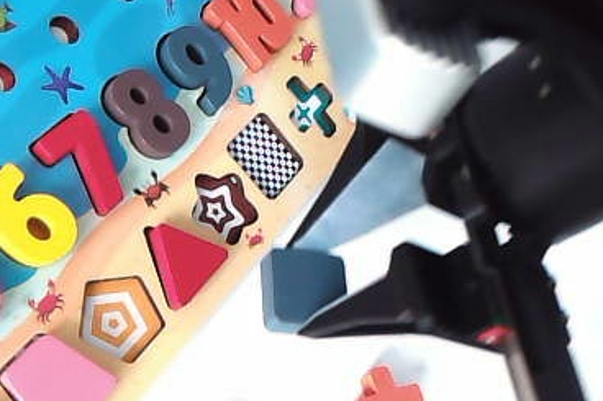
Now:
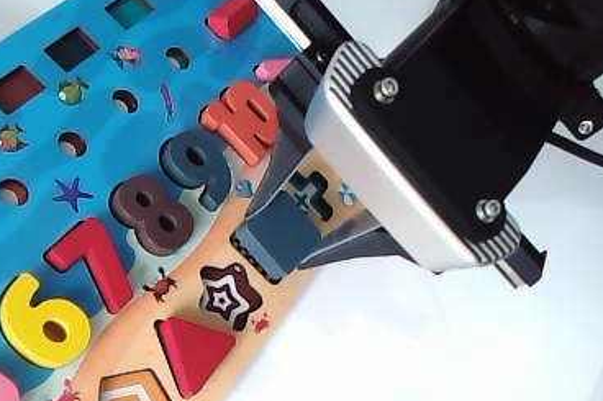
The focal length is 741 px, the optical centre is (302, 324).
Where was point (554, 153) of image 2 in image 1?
hidden
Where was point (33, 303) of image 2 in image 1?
[17, 197]
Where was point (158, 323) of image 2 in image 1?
[148, 229]
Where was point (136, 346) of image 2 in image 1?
[124, 251]
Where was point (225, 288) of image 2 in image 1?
[219, 199]
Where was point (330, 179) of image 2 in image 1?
[335, 93]
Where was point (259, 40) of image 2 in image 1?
out of view
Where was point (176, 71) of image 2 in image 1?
out of view
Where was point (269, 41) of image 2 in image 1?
out of view
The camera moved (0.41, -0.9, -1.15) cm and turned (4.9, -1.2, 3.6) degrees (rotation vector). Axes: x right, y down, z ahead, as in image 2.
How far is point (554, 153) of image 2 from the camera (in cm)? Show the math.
Same point in image 1: hidden, so can't triangulate
Depth by eye ≈ 52.7 cm
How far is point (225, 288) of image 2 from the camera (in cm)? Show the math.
Same point in image 1: (219, 199)
Lens distortion: small
Corrected for the turn = (219, 199) rotated by (-4.9, 1.2, -3.6) degrees = (230, 268)
Shift in y = 268 - 288 = -20 px
Pixels from centre = 268 - 324 = -56 px
Depth = (focal length · move down - pixels from centre · move ahead) / shift = (741 · (-0.9) - (-56) · (-1.15)) / (-20) = (-666.9 - 64.4) / (-20) = -731.3 / (-20) = 36.6 cm
